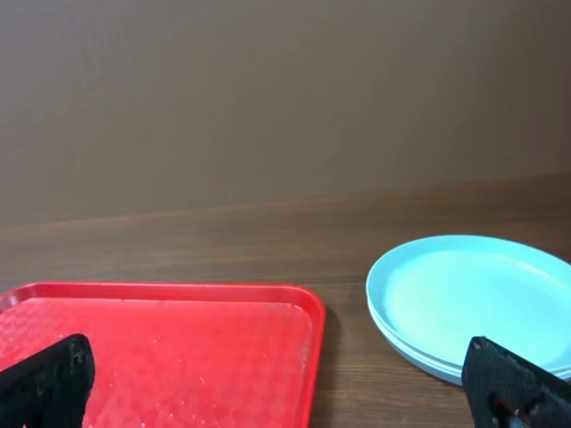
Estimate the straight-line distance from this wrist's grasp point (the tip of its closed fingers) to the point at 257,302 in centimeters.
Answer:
31.6

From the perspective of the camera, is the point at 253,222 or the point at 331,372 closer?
the point at 331,372

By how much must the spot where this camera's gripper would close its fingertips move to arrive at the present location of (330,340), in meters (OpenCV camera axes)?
(0.042, 0.079, 0.251)

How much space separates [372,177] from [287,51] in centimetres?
22.4

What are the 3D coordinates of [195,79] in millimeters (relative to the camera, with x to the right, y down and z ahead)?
(-131, -197, 558)

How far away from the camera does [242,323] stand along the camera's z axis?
379 millimetres

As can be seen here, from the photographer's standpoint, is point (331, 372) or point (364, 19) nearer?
point (331, 372)

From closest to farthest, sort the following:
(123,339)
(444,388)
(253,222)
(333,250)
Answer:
1. (444,388)
2. (123,339)
3. (333,250)
4. (253,222)

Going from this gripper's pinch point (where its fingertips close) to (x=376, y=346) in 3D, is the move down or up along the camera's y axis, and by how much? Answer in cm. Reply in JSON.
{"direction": "down", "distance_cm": 7.9}

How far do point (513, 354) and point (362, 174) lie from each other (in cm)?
52.9

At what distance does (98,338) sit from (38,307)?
5.02 inches

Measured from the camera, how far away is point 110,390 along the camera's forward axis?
0.327 metres

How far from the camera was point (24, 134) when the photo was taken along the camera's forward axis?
25.02 inches

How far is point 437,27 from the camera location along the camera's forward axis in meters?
0.489

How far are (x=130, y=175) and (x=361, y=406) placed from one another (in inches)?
20.72

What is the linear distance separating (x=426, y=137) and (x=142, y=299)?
439 millimetres

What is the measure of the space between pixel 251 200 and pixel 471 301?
381mm

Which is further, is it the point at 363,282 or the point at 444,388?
the point at 363,282

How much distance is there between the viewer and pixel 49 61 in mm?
570

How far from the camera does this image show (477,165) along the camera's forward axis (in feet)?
1.867

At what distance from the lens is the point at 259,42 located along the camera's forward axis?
523mm

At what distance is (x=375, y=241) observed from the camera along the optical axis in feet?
1.569

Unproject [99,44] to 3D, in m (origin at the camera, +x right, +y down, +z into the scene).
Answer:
(-0.270, -0.246, 0.550)

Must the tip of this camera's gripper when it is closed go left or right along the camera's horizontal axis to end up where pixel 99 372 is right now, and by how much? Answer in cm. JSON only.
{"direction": "left", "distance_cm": 16.8}

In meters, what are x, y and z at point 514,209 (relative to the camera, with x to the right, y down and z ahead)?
(0.291, -0.005, 0.493)

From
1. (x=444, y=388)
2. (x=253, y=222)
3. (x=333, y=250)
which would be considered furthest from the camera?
(x=253, y=222)

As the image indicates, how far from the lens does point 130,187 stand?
0.658 metres
